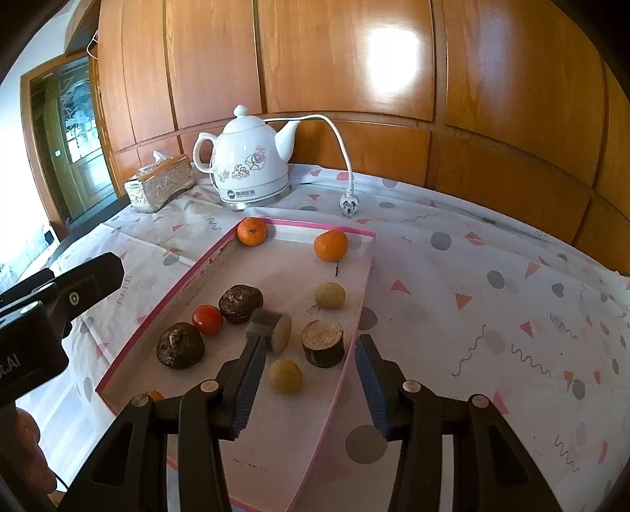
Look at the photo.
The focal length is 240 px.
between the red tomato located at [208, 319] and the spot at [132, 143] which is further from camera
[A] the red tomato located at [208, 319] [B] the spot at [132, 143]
B

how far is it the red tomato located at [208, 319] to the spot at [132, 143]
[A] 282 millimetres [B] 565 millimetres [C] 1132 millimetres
C

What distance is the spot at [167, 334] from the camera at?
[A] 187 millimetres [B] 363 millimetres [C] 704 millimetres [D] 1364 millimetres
A

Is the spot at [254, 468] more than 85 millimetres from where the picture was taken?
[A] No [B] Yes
B

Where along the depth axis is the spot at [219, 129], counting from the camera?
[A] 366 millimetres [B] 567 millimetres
B

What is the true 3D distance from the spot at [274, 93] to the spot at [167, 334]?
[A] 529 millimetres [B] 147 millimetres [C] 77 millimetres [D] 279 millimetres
A

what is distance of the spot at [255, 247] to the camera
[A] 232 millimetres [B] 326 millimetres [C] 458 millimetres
B

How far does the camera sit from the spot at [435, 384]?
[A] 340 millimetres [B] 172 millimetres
B

